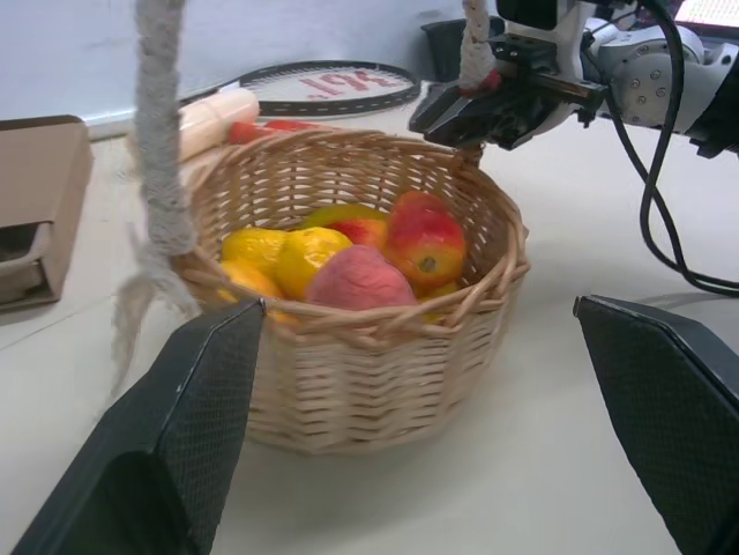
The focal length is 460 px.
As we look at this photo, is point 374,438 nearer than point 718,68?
Yes

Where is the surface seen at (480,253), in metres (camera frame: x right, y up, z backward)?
(0.069, 0.016, -0.274)

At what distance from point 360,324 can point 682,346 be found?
112 mm

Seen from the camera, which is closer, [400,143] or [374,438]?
[374,438]

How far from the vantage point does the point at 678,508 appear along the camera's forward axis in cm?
6.9

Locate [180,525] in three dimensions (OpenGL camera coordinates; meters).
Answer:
(-0.025, -0.033, -0.061)

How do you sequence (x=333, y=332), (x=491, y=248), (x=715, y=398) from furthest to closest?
(x=491, y=248)
(x=333, y=332)
(x=715, y=398)

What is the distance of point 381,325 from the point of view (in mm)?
172

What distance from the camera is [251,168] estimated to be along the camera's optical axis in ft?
1.023

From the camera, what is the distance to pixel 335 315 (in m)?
0.167

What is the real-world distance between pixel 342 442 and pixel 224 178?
0.189 metres

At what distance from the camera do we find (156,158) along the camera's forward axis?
0.481 feet

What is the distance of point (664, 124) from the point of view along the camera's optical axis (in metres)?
0.289

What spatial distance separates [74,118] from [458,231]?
550mm

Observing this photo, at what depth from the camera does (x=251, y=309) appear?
9.3 cm

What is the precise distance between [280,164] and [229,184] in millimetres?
38

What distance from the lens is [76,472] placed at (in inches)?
2.14

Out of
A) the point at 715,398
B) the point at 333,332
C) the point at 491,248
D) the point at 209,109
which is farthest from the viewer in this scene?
the point at 209,109

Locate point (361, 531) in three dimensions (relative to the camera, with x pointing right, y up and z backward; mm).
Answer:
(-2, -114, -205)

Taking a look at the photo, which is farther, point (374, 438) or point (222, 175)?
point (222, 175)

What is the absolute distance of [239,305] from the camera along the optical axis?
92 mm

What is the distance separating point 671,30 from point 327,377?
281 millimetres

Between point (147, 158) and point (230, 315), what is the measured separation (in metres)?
0.090
